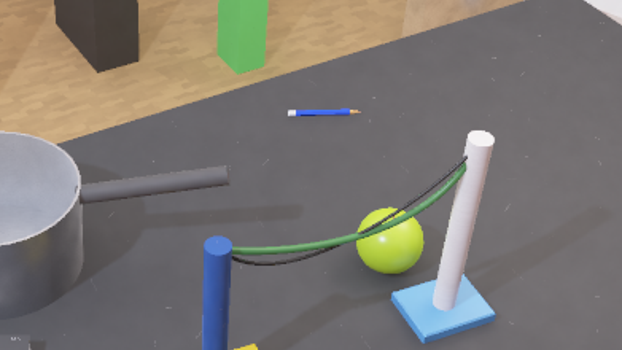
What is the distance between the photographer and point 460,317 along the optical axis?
127.5cm

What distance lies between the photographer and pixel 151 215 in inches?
54.68

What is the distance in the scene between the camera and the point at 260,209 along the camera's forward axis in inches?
55.69

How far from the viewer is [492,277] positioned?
4.434ft

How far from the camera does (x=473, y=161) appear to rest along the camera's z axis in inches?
45.03

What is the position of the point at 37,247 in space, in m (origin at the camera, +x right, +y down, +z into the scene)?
(-0.295, 0.078, 1.191)

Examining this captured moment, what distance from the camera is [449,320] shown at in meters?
1.269

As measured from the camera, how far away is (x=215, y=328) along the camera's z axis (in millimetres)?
1115

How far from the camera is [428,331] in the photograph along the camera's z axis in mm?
1254

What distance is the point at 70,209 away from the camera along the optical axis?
121.5 centimetres
